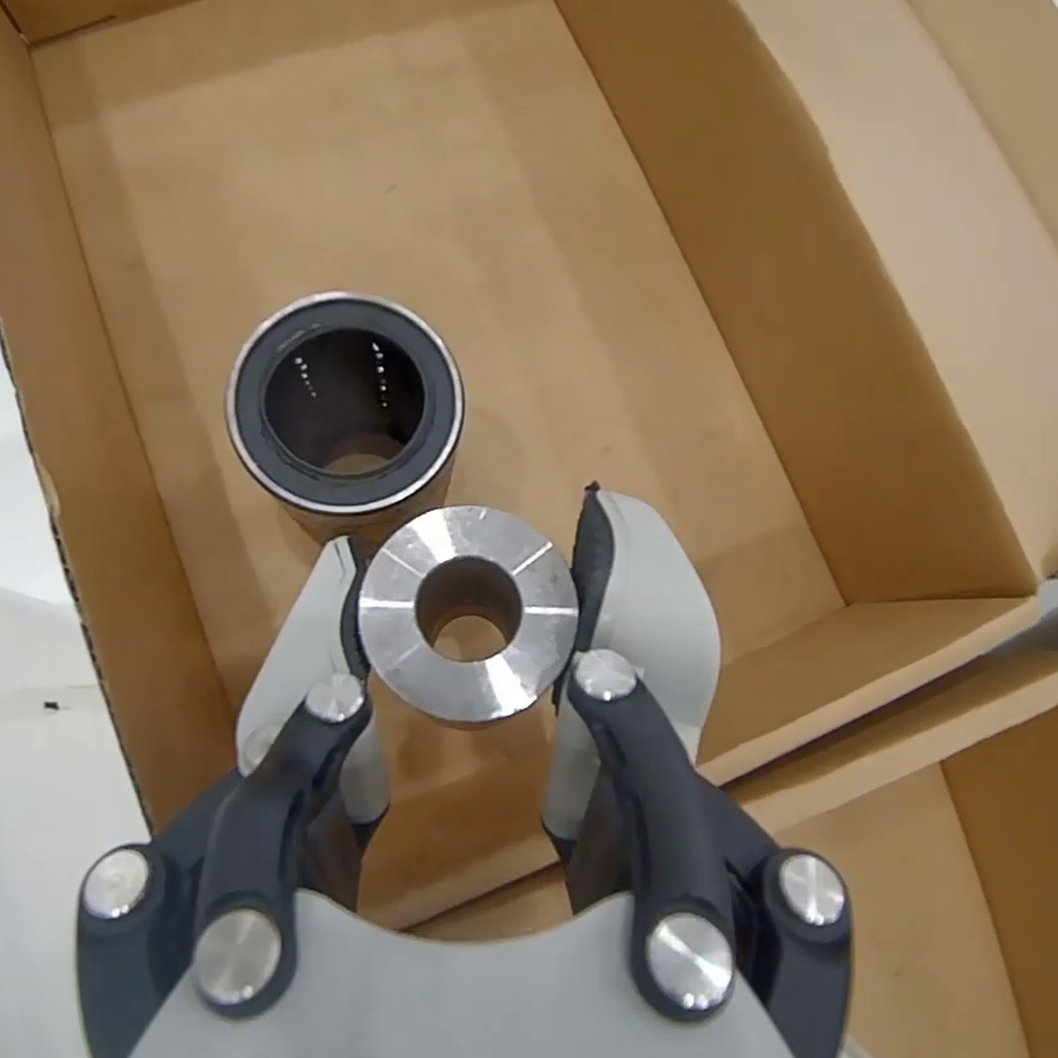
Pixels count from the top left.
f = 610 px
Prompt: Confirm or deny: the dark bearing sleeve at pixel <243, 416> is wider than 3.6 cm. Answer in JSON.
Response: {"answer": true}

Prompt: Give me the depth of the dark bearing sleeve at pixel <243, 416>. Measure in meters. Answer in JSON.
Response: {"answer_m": 0.128}

